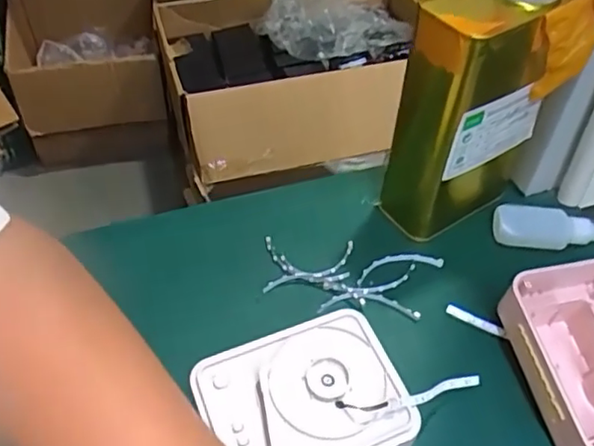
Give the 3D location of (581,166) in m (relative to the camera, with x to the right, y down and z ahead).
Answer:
(0.242, -0.048, 0.514)

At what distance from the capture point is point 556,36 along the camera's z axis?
395 mm

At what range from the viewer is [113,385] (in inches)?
11.52

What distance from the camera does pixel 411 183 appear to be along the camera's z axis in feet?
1.714

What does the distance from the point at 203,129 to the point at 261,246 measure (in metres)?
0.805

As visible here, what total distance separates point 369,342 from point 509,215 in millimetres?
181

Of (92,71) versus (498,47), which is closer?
(498,47)

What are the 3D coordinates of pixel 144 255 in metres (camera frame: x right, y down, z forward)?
(-0.134, 0.028, 0.530)

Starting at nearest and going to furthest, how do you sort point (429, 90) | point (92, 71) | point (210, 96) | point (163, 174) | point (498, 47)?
point (498, 47) < point (429, 90) < point (210, 96) < point (92, 71) < point (163, 174)

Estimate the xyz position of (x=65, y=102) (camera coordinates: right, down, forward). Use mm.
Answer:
(-545, -284, 1398)

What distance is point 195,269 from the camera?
53.9 cm

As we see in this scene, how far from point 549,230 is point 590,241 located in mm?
38

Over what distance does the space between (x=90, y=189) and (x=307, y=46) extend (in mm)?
677

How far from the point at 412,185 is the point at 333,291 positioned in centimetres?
12.0

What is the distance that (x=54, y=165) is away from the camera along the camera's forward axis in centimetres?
152.2

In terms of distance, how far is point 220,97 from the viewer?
121.9 cm

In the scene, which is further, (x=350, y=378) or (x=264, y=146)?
(x=264, y=146)

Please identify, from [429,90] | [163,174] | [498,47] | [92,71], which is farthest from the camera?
[163,174]

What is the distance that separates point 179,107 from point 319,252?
775 millimetres

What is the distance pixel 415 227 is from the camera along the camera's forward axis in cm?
54.0

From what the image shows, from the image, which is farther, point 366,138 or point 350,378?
point 366,138

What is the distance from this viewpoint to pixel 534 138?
50.8 centimetres

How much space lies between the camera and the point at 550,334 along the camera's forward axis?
0.454 m
